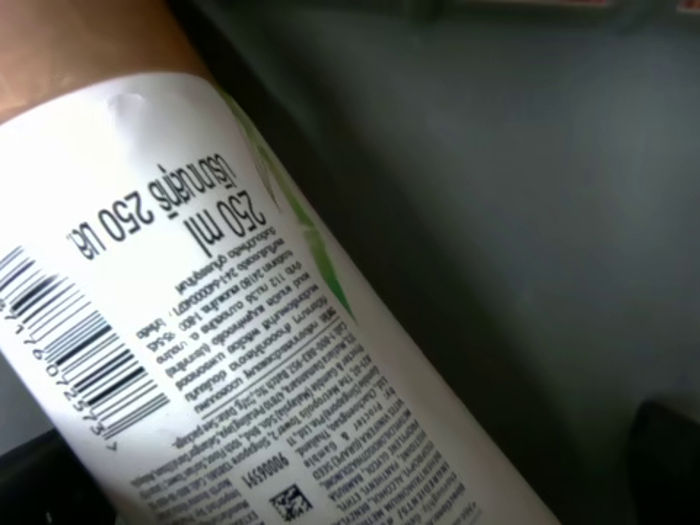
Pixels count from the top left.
Is pixel (611, 267) nearer the camera than pixel (267, 355) is?
a) Yes
b) No
b) No
What is the distance between the camera and pixel (614, 433)?
a) 0.09 m
b) 0.06 m
a) 0.09 m
From this vantage point, how far off is pixel (143, 340)?
a) 0.06 m
b) 0.11 m
a) 0.06 m
How much further from the camera does pixel (586, 114) appear to be than pixel (78, 164)?
a) 0.06 m
b) 0.04 m
c) 0.03 m
c) 0.03 m
Estimate how far from the lens pixel (105, 279) is.
a) 0.06 m
b) 0.10 m
c) 0.17 m
d) 0.29 m
a) 0.06 m
